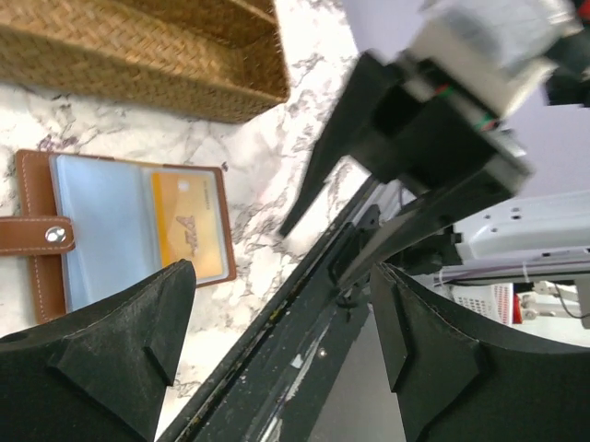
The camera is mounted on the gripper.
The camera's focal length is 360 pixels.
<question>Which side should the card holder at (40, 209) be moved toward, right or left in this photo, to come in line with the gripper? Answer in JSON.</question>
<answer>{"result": "right"}</answer>
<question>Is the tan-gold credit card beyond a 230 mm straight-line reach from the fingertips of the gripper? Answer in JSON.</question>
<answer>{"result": false}</answer>
